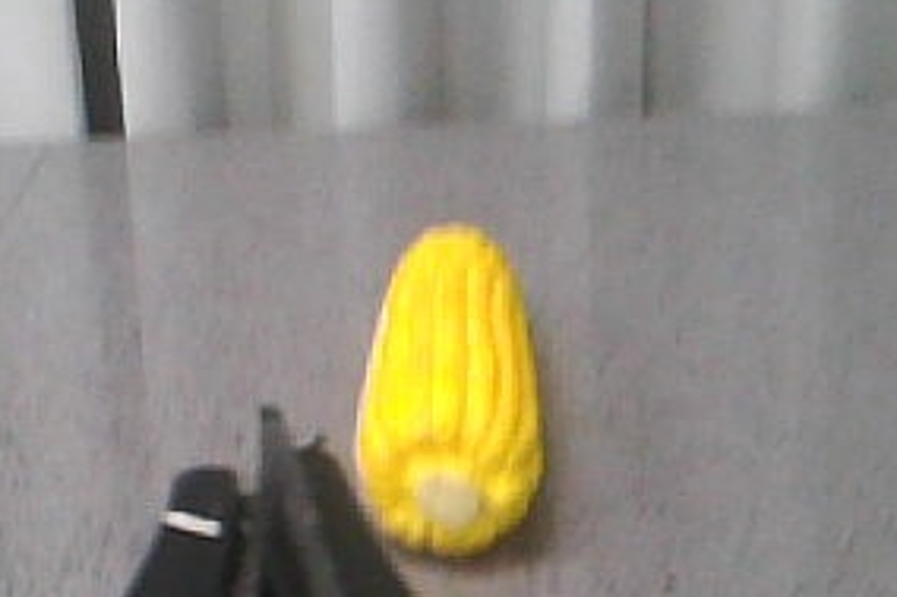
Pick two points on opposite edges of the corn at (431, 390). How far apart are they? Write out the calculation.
Actual size ~ 4.8 cm
Edge pixels: (364, 390), (535, 390)
Apparent size = 535 - 364 = 171 px
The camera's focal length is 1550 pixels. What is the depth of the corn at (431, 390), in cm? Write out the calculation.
Distance from the camera = focal length * actual size / apparent size = 1550 * 4.8 / 171 = 43.5 cm
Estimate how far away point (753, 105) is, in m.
0.81
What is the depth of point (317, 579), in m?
0.09
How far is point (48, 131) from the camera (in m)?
0.84
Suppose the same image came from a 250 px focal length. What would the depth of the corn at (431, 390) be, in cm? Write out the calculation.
Distance from the camera = focal length * actual size / apparent size = 250 * 4.8 / 171 = 7.0 cm
